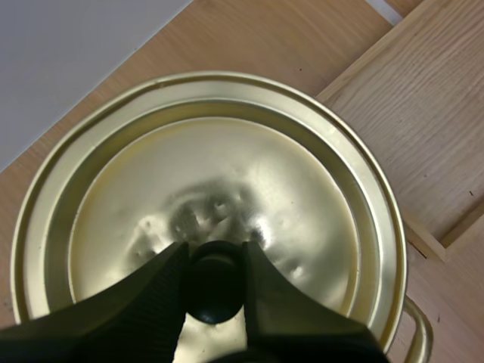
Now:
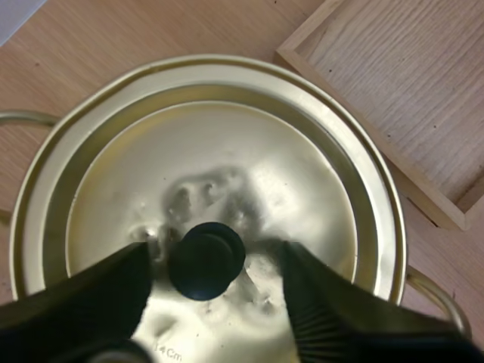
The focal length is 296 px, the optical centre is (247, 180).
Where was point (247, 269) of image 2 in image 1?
hidden
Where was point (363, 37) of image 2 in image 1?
[369, 102]
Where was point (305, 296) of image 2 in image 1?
on the gripper
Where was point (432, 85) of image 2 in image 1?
[424, 142]
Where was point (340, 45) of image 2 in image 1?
[350, 108]
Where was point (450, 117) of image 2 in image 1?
[438, 169]
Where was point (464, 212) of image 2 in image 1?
[445, 248]
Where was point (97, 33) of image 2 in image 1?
hidden
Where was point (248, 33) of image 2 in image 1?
hidden
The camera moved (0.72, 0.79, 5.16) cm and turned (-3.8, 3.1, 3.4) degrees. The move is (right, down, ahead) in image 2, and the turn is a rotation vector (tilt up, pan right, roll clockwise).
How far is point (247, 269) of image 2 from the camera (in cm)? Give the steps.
Same point in image 1: hidden, so can't triangulate
Estimated depth ≈ 13.3 cm
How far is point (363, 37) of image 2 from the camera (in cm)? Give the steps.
Same point in image 1: (369, 102)
Lens distortion: small
With the camera's turn undone = (369, 102) rotated by (3.8, -3.1, -3.4) degrees = (348, 76)
Parallax in y = 76 - 37 = 39 px
Pixels from centre = 76 - 180 = -104 px
Depth = (focal length · move down - pixels from centre · move ahead) / parallax = (296 · 0.79 - (-104) · 5.16) / 39 = (233.84 - (-536.64)) / 39 = 770.48 / 39 = 19.8 cm
